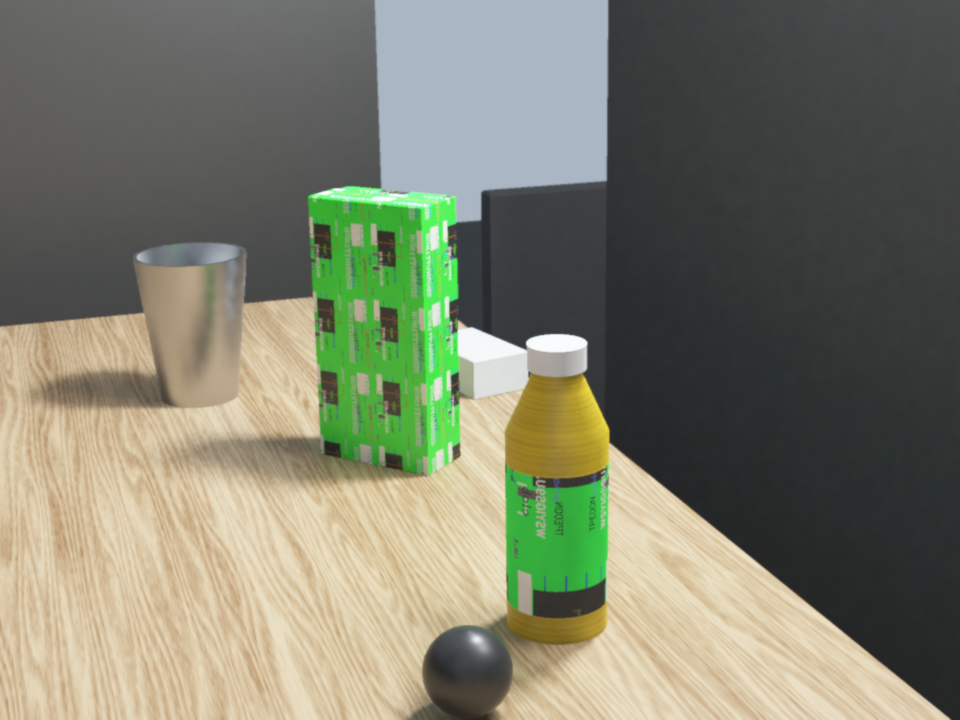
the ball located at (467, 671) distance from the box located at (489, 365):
495 mm
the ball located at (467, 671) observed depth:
678 mm
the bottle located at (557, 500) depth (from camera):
745 mm
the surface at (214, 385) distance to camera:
1143 mm
